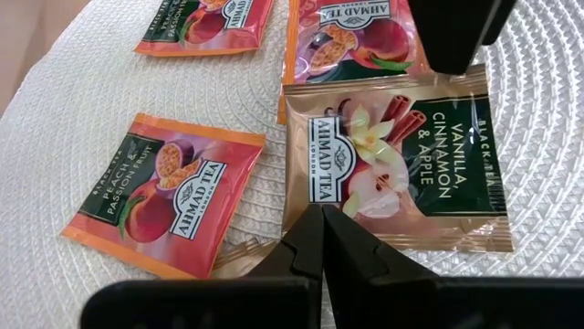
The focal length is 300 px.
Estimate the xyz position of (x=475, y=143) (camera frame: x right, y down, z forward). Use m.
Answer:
(0.059, -0.007, 0.098)

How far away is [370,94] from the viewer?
111 mm

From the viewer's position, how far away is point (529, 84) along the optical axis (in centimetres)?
10.4

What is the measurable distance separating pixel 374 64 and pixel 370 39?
0.013 metres

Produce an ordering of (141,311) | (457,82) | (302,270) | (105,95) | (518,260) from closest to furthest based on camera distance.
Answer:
(141,311)
(302,270)
(518,260)
(457,82)
(105,95)

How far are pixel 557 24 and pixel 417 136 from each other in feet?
0.236

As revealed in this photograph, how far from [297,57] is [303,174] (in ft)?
0.182

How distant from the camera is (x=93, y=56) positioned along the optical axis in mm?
169

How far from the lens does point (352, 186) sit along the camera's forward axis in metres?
0.100

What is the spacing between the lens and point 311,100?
115 millimetres

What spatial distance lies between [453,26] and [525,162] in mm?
48

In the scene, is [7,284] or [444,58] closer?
[444,58]

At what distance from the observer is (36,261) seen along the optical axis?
0.120 metres

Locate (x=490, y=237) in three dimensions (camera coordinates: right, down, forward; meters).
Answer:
(0.057, 0.021, 0.086)

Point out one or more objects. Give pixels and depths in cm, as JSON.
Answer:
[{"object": "brown vanilla packet", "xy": [392, 174], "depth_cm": 9.9}]

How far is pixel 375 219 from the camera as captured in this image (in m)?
0.095

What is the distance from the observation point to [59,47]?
17.8cm

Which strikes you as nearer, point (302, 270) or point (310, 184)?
point (302, 270)
